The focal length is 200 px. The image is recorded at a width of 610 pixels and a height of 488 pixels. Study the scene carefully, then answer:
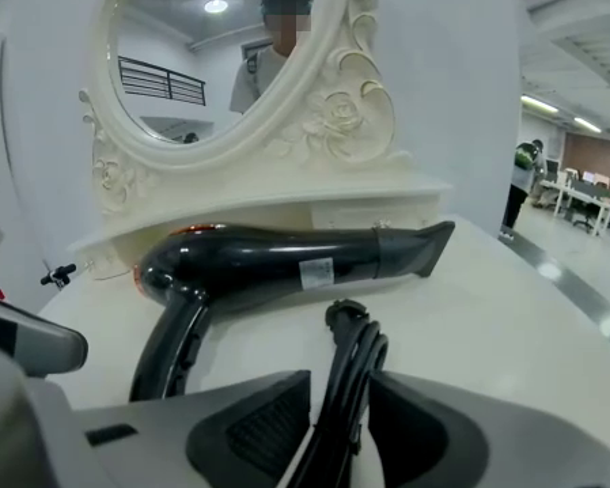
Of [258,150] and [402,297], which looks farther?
[258,150]

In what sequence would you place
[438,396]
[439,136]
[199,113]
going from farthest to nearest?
[199,113] > [439,136] > [438,396]

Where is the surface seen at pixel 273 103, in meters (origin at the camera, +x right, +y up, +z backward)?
(-0.054, 0.217, -0.296)

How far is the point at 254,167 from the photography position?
0.35m

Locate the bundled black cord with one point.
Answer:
(347,364)

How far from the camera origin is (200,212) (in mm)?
279

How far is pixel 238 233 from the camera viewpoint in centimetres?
16.1

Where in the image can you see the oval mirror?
[219, 40]

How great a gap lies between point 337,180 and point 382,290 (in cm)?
19.0

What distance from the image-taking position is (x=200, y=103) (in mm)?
3695

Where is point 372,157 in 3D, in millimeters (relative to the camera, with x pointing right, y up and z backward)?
(107, 145, -314)

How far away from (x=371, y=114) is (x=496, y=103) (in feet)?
0.93

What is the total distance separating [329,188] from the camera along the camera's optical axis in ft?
0.81

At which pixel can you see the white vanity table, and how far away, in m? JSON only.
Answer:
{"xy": [518, 313], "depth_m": 0.124}

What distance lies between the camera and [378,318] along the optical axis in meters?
0.16

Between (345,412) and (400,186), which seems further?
(400,186)

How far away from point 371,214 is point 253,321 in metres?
0.18

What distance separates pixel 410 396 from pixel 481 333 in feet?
0.41

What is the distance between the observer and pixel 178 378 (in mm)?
127

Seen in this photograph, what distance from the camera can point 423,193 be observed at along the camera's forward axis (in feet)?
0.71
